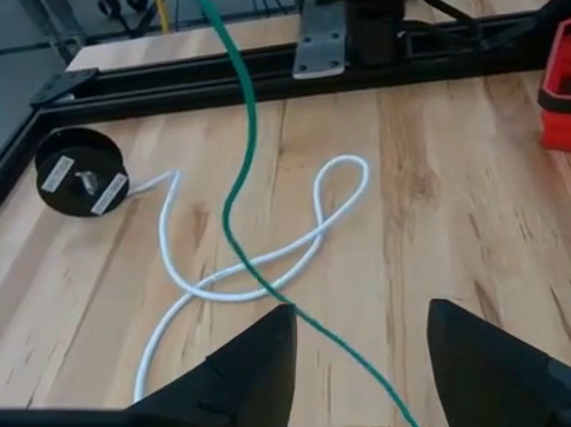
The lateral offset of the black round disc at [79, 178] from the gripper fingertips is 8 inches left.
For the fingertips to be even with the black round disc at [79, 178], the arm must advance 10 inches.
